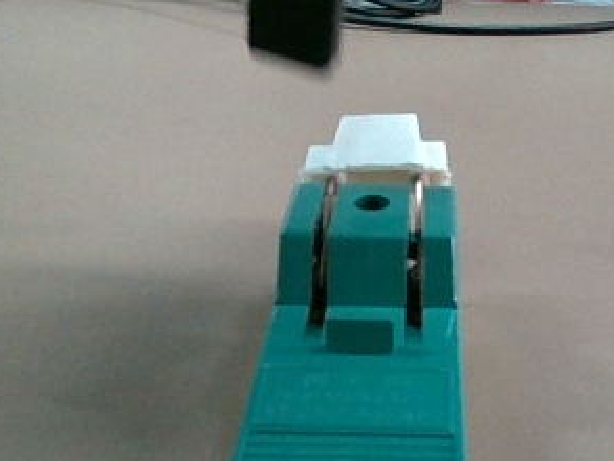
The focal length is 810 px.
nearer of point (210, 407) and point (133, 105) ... Point (210, 407)
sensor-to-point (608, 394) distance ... 20.0 centimetres
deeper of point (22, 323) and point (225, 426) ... Point (22, 323)
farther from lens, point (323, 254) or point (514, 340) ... Point (514, 340)
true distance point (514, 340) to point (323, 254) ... 6.8 centimetres
